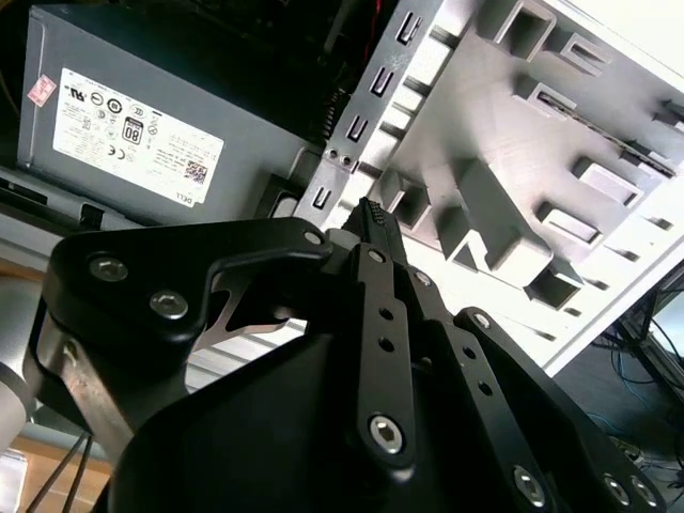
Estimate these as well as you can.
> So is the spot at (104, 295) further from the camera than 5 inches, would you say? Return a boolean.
False
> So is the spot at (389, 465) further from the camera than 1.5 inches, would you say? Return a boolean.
True
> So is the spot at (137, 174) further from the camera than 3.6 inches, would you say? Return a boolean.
True
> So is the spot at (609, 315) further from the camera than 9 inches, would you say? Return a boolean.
True
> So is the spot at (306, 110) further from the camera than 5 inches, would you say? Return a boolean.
True
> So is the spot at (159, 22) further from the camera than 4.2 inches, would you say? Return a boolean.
True
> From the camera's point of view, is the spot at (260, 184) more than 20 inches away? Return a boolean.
False
